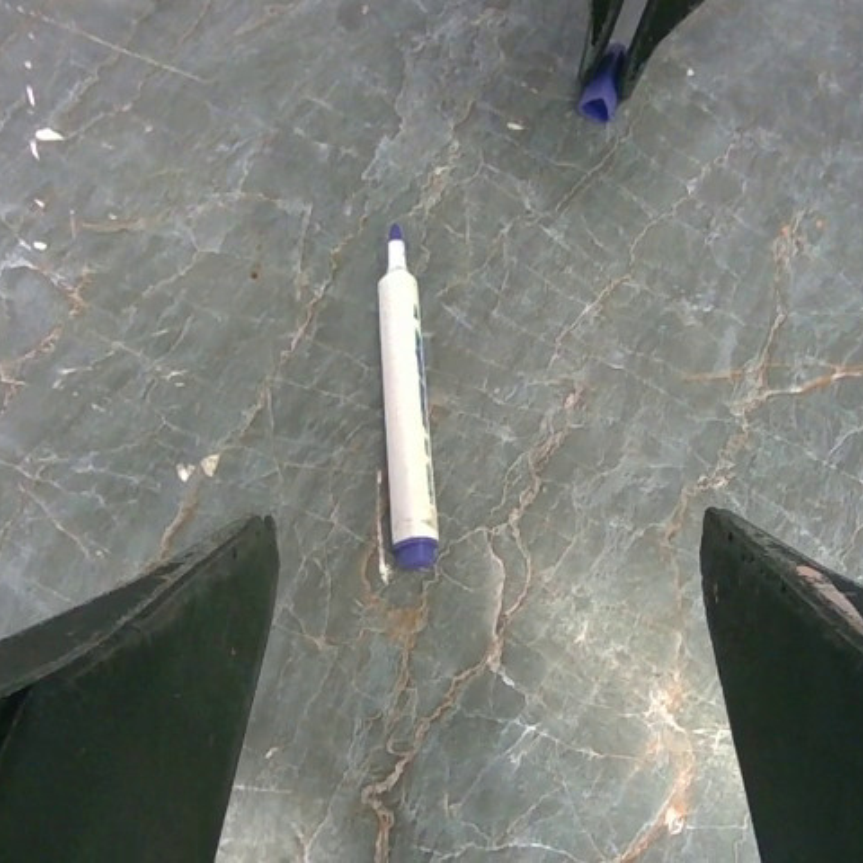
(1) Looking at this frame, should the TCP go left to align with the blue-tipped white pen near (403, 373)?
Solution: yes
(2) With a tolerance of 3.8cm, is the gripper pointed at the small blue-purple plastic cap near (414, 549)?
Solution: no
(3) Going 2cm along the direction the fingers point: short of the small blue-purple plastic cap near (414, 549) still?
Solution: yes
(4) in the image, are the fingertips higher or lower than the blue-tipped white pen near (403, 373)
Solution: lower
